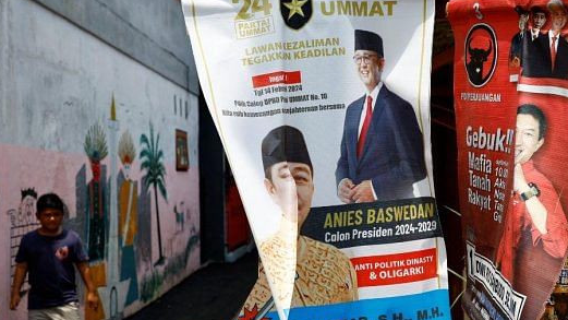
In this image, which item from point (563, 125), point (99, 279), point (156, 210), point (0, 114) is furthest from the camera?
point (156, 210)

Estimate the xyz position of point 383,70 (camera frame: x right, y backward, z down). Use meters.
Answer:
(0.35, -2.68, -0.31)

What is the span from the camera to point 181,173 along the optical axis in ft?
43.9

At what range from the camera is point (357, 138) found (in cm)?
265

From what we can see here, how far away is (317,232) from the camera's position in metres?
2.61

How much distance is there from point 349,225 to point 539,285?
66 centimetres

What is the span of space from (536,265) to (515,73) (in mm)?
683

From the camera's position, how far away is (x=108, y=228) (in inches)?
355

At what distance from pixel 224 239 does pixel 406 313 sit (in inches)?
525

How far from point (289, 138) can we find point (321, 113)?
141 millimetres

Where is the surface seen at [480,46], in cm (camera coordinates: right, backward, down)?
(74, -287, -43)

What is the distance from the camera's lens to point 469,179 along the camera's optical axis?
3005 mm

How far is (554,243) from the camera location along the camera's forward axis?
2545mm

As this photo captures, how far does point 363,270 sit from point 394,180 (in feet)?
1.09

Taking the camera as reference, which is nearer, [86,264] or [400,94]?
[400,94]

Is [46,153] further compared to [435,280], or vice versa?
[46,153]

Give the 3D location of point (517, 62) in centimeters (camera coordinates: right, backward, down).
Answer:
(83, -273, -34)

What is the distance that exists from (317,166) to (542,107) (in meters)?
0.79

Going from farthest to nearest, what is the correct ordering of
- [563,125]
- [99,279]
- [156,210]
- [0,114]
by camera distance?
[156,210] > [99,279] > [0,114] > [563,125]

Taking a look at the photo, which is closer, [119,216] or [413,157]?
[413,157]

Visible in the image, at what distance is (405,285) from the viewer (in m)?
2.64

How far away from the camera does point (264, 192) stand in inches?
104

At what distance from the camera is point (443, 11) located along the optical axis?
5.06 metres
